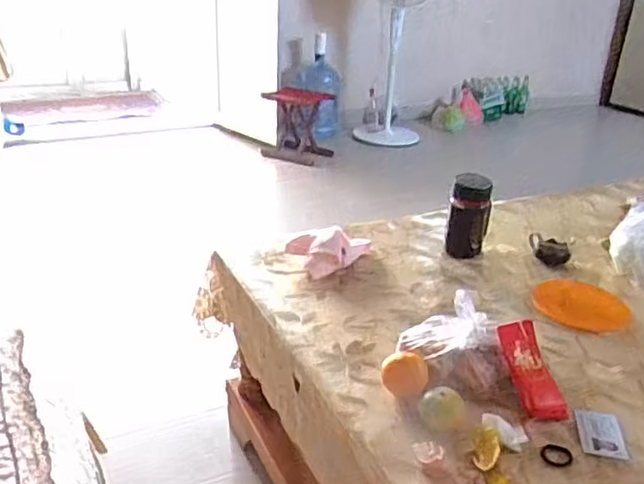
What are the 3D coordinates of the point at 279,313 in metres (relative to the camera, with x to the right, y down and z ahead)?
(-0.072, 0.120, 1.035)

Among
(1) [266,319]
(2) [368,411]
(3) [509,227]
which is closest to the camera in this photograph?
(2) [368,411]

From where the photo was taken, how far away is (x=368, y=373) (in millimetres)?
895

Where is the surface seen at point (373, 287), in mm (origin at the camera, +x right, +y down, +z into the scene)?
(95, 84, 1136)

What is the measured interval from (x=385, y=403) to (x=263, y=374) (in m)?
0.316

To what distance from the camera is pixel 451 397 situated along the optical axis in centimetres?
78.8

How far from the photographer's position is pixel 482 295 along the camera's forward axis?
1.133 m

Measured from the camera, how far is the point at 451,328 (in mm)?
876

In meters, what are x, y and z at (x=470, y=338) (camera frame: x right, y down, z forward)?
(0.209, 0.136, 0.863)

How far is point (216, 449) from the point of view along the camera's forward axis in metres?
1.371

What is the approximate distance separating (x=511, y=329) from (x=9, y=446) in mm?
695

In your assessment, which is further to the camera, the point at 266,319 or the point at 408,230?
the point at 408,230

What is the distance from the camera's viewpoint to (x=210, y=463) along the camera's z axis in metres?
1.353

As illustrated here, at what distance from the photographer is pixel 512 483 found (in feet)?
2.364

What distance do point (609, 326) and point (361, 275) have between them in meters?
0.441

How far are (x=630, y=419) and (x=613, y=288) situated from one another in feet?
1.437

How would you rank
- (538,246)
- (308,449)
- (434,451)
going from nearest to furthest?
(434,451)
(308,449)
(538,246)

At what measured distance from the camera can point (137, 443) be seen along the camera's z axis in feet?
4.521

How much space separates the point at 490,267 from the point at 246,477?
2.276 ft

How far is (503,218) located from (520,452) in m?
0.816

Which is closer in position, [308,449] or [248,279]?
[308,449]

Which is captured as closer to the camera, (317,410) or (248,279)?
(317,410)

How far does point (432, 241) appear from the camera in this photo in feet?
4.357
